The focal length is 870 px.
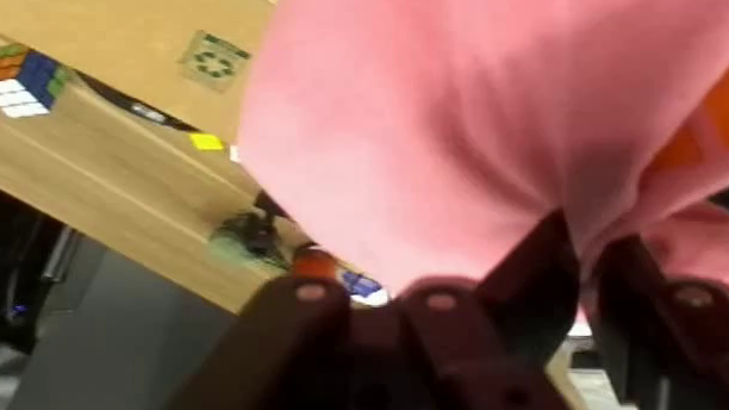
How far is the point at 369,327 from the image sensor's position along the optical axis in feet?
0.40

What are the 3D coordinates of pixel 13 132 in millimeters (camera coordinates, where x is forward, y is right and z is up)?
(1155, -452, 95)

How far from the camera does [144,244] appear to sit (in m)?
1.34

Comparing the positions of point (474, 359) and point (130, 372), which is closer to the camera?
point (474, 359)

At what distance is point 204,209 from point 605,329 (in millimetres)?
1102

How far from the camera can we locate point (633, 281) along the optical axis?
0.14m

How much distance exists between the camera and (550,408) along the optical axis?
96mm

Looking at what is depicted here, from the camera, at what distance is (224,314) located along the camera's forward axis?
1.81m

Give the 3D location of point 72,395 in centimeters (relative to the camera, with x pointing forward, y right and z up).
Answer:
(169.2, -54.1, -35.0)

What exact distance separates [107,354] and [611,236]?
5.667ft

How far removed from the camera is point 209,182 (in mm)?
1164

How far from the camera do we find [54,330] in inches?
70.59

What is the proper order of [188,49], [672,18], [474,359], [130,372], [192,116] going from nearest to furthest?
[474,359] < [672,18] < [188,49] < [192,116] < [130,372]

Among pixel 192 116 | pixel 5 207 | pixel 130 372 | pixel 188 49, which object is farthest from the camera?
pixel 5 207

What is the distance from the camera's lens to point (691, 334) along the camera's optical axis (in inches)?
4.67

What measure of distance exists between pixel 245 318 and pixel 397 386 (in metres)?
0.02

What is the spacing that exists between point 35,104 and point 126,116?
112mm

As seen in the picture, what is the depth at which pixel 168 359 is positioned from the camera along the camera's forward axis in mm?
1767

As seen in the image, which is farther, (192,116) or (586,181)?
(192,116)

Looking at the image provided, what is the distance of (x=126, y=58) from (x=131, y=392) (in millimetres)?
1273

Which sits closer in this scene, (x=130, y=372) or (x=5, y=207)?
(x=130, y=372)

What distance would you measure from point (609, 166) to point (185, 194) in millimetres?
1090

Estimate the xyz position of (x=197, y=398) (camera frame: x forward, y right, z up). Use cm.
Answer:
(10.5, -1.9, -2.2)
